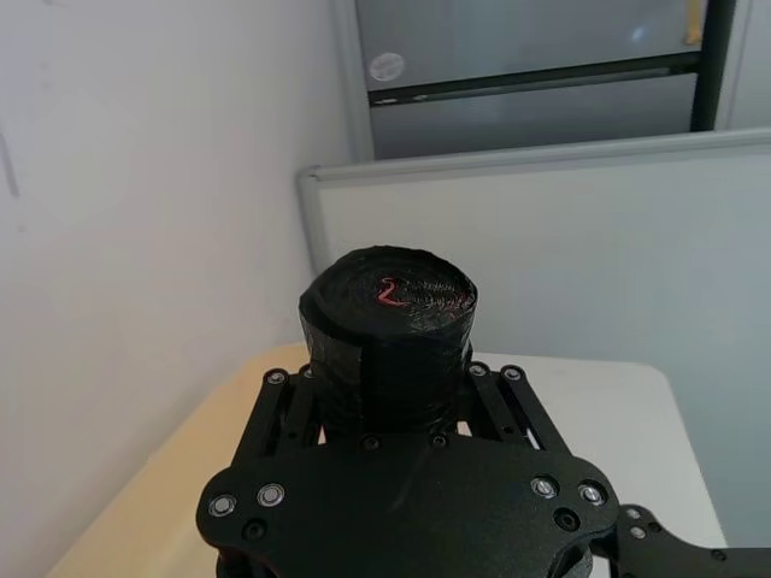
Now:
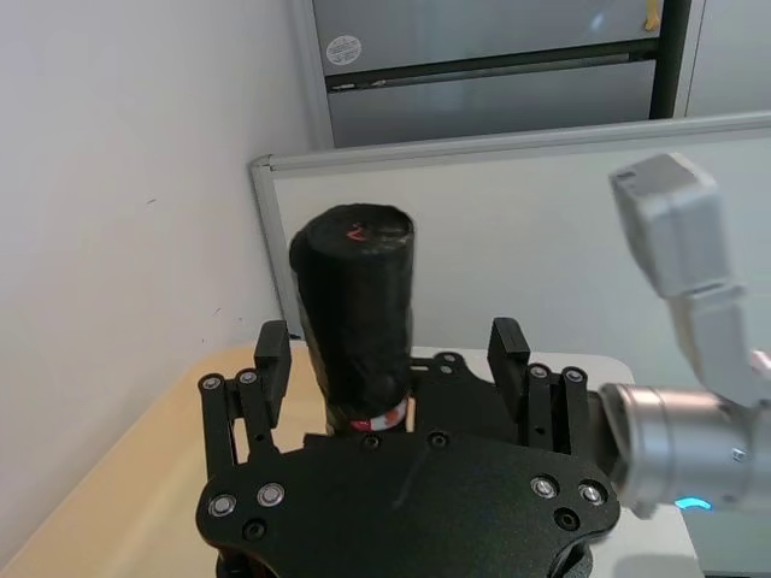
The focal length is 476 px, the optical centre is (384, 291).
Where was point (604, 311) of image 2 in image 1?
[639, 320]
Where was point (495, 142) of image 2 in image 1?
[532, 154]
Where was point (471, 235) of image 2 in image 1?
[507, 244]
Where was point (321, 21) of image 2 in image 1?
[365, 39]
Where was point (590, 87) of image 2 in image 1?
[629, 100]
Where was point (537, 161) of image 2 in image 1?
[573, 173]
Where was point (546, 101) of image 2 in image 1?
[584, 114]
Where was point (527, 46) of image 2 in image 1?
[565, 61]
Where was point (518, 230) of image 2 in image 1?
[554, 239]
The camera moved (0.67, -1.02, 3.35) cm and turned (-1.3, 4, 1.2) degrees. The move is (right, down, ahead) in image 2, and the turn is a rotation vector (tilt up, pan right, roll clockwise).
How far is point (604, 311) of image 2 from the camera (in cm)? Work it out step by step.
In image 1: (639, 320)
Lens distortion: small
With the camera's turn undone = (639, 320) rotated by (1.3, -4, -1.2) degrees = (598, 304)
Disparity in y = 304 − 311 = -7 px, too small to triangulate
Depth by eye ≈ 73.6 cm
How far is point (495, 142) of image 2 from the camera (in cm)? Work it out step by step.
In image 1: (532, 154)
Lens distortion: small
With the camera's turn undone = (532, 154) rotated by (1.3, -4, -1.2) degrees = (494, 142)
Disparity in x = 494 − 495 = -1 px, too small to triangulate
Depth by eye ≈ 65.6 cm
